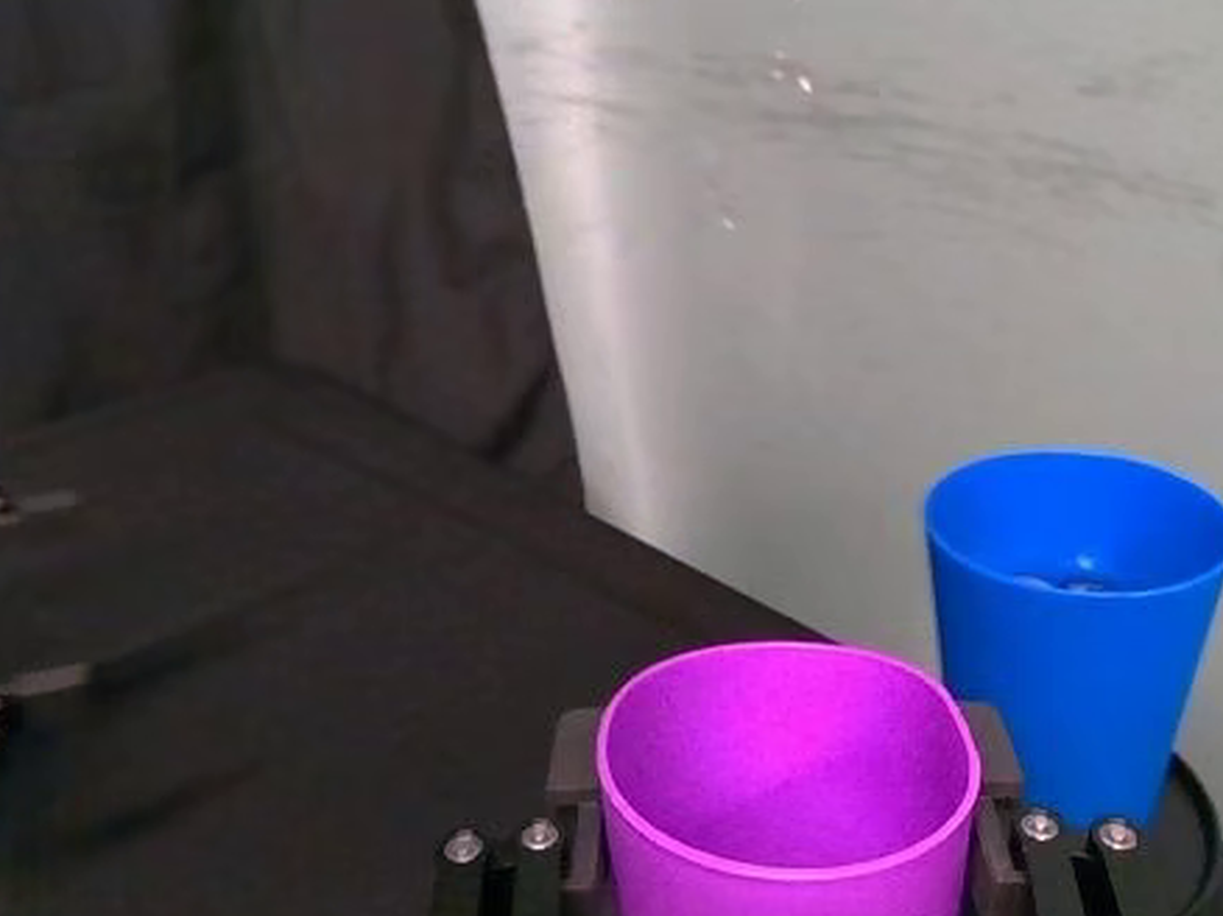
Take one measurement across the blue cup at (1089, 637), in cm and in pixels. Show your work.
Physical span ≈ 5.2 cm
Edge pixels: (935, 591), (1194, 669)
Apparent span = √((1194 − 935)² + (669 − 591)²) = 270 px
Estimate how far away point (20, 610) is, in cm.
54.4
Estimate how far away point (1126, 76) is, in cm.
58.3
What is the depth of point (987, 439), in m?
0.74
